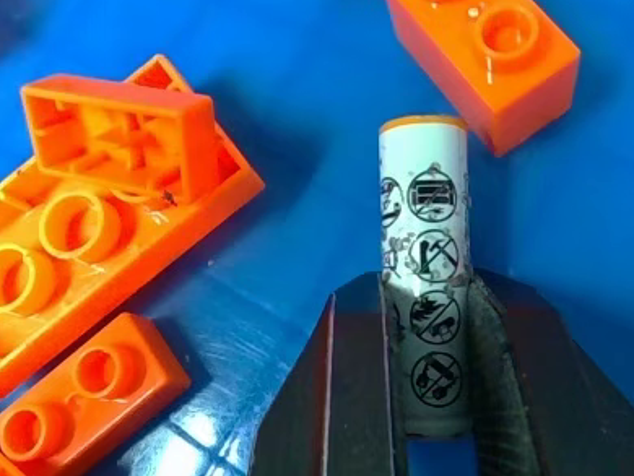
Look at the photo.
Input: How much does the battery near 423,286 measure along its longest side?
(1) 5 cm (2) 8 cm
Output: (1) 5 cm
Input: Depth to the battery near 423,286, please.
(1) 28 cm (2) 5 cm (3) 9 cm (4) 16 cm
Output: (3) 9 cm
